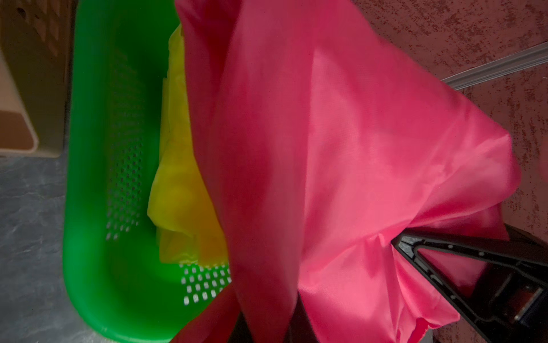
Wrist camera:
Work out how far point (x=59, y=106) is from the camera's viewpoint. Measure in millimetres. around 170 mm
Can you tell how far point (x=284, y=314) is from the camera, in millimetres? around 65 mm
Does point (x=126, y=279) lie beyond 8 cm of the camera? yes
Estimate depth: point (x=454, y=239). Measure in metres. around 0.136 m
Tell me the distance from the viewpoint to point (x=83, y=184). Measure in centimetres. around 11.6 cm
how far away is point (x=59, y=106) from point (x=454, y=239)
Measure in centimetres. around 33.5 cm
